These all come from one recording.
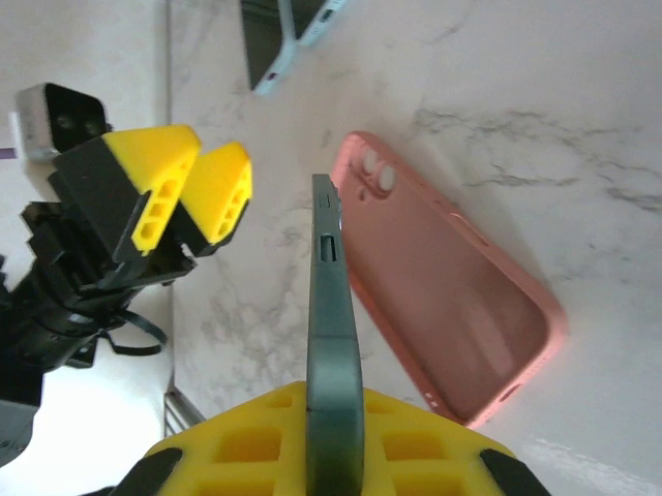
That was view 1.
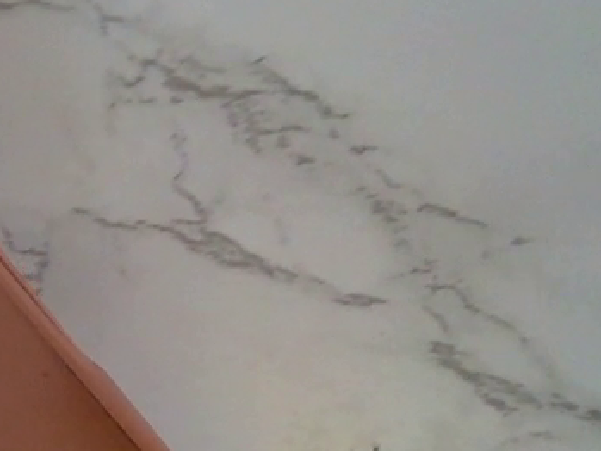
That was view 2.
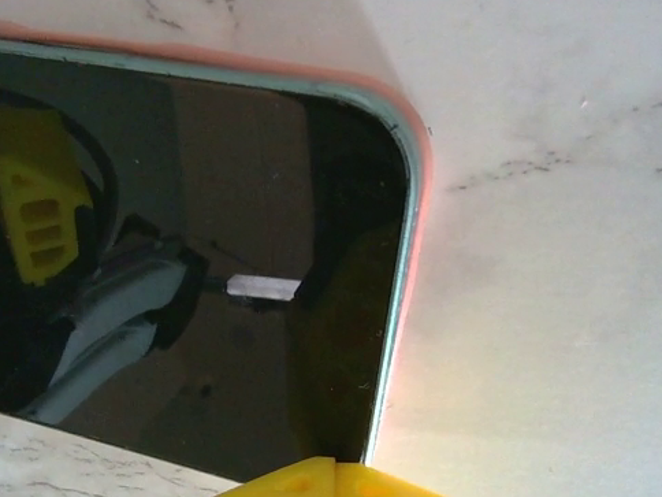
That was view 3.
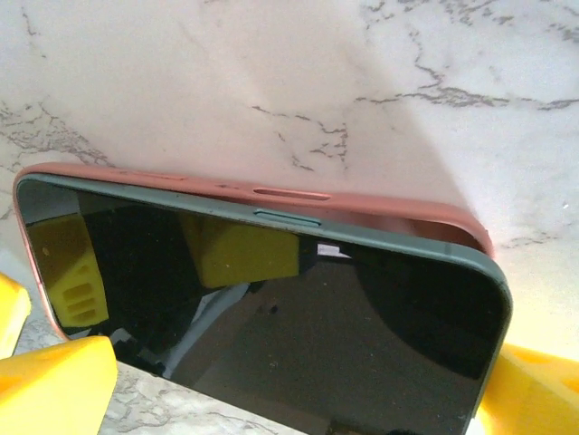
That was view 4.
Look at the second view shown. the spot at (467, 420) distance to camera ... 0.104 meters
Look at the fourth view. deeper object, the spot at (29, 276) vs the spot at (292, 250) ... The spot at (29, 276)
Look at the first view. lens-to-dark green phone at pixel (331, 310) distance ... 0.075 meters
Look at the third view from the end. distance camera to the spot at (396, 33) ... 0.099 meters
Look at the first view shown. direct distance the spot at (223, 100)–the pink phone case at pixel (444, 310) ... 0.359 meters
